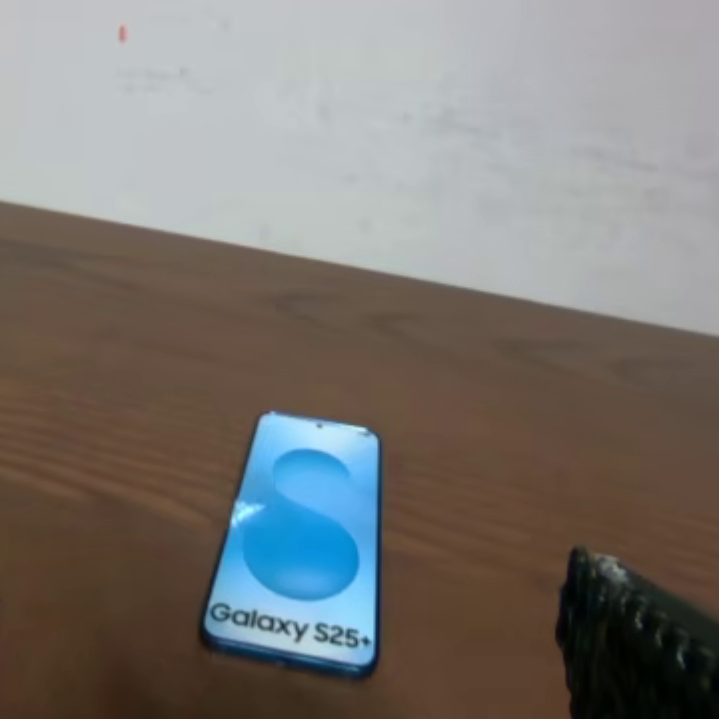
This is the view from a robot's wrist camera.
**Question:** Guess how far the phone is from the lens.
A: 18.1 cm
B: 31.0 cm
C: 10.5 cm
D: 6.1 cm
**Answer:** B: 31.0 cm

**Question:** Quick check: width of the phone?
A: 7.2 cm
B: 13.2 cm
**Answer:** A: 7.2 cm

